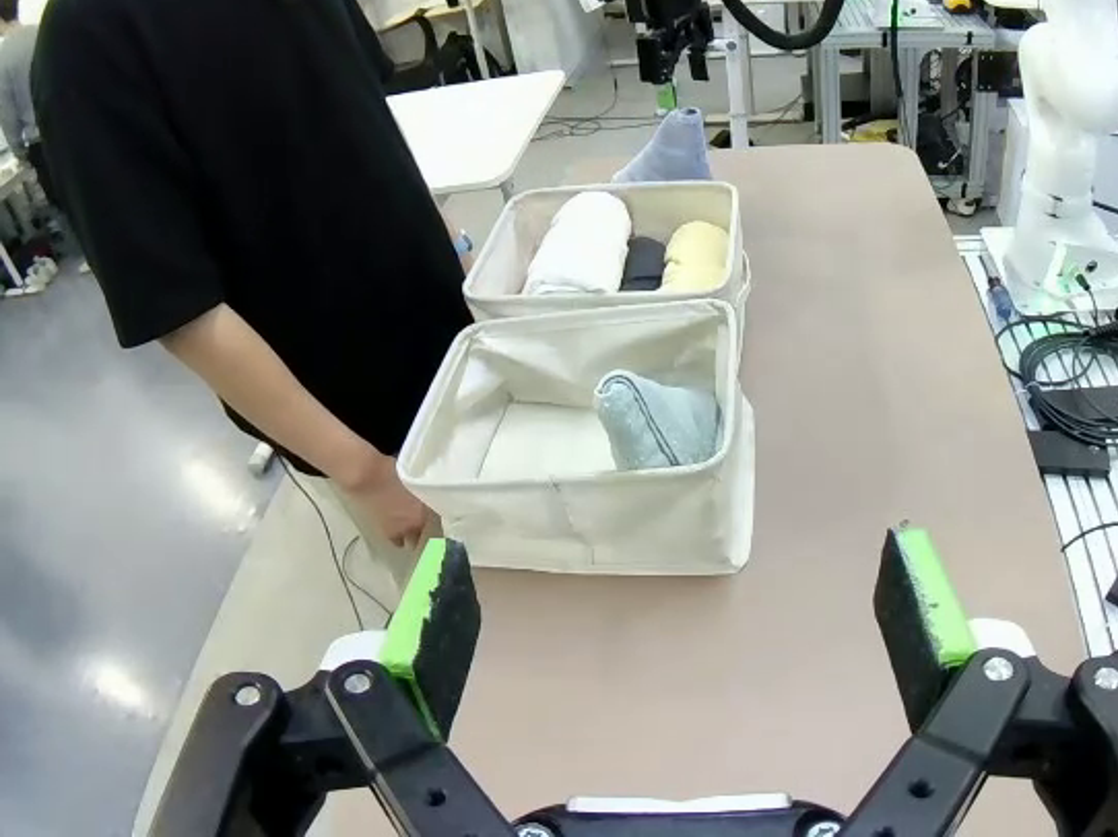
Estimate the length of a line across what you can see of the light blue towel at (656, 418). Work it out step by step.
Physical span ≈ 6.4 cm
Edge pixels: (656, 382), (656, 466)
Span in pixels = 466 - 382 = 84 px
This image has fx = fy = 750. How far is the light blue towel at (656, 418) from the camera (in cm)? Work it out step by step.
Distance from the camera = focal length · physical span / span in pixels = 750 · 6.4 / 84 = 57.1 cm
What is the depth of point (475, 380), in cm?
74.7
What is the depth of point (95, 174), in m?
0.47
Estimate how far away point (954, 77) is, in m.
2.56
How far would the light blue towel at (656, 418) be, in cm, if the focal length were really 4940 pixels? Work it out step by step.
Distance from the camera = focal length · physical span / span in pixels = 4940 · 6.4 / 84 = 376.4 cm
